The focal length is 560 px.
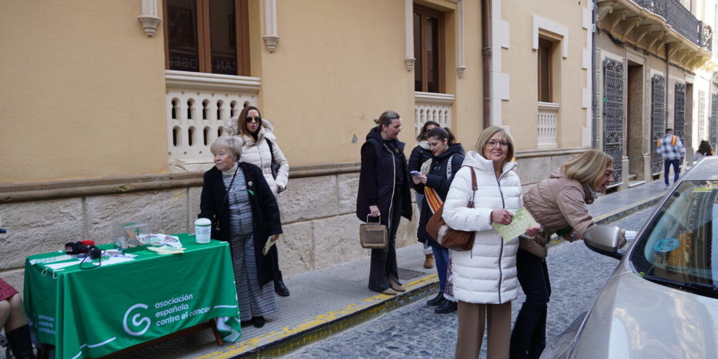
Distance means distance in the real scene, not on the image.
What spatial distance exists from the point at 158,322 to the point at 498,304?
228cm

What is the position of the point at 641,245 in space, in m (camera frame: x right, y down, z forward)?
(1.43, 0.33, 2.84)

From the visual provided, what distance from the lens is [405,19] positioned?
8391 mm

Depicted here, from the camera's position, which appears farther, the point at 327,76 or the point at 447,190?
the point at 327,76

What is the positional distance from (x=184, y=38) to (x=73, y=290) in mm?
3408

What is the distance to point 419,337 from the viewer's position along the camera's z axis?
4.74 m

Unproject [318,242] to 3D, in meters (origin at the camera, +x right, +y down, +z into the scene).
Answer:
(-0.49, 0.77, 6.91)

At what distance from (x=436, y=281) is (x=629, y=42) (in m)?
14.9

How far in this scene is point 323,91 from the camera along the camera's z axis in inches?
280

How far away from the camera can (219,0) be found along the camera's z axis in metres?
6.31

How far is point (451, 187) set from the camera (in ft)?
11.3

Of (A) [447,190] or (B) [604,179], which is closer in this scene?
(B) [604,179]

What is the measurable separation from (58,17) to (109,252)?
7.09ft

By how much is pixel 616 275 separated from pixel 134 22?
15.1ft

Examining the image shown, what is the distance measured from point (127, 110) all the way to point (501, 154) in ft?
11.5

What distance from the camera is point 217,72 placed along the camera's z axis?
6.27m

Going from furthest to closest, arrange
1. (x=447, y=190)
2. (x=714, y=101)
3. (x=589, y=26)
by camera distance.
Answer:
(x=714, y=101), (x=589, y=26), (x=447, y=190)

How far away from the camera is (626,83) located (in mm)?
17438

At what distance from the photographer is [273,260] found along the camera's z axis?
492cm

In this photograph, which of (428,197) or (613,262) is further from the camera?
(613,262)

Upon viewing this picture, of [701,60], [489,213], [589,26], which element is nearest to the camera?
[489,213]

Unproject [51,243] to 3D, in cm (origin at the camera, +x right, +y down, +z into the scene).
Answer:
(-251, 52, 458)

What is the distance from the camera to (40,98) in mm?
4574
